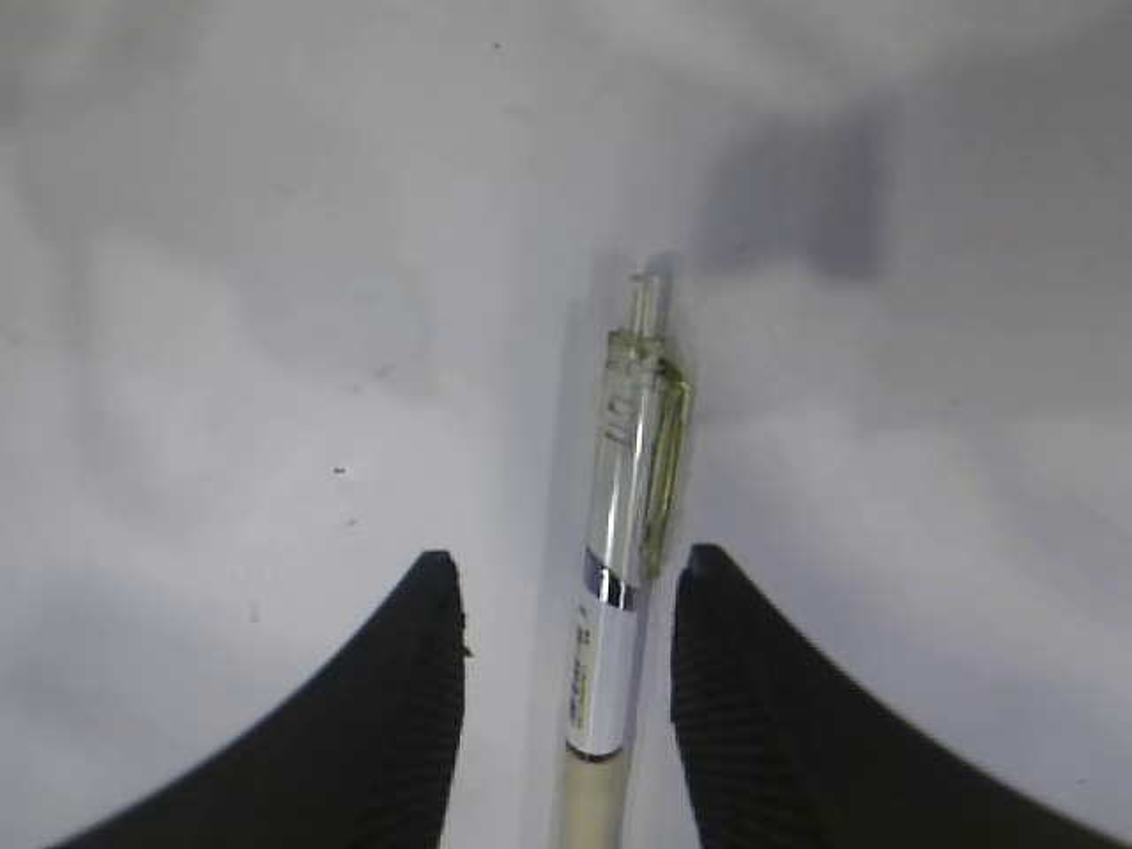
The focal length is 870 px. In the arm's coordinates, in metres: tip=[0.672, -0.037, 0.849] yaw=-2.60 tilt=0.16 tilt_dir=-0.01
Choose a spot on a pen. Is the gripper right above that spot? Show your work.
Pen: at (646, 398)
Going straight down, the gripper lands at: (588, 449)
Error right in the image ~ 0.011 m
Error up in the image ~ 0.010 m
Image right, in the arm's axes = (cos(yaw), sin(yaw)) = (cos(-2.60), sin(-2.60)) = (-0.857, -0.516)
Image up, in the arm's axes = (-sin(yaw), cos(yaw)) = (0.516, -0.857)
Move = error right * image right + error up * image up = 0.011 * (-0.857, -0.516) + 0.010 * (0.516, -0.857) = (-0.004, -0.014) m
Goal = tip + move = (0.672, -0.037) + (-0.004, -0.014) = (0.668, -0.051) m
Distance to move = sqrt((-0.004)**2 + (-0.014)**2) = 0.015 m
Lined up (within 0.02 m)? 0.015 < 0.02, so yes
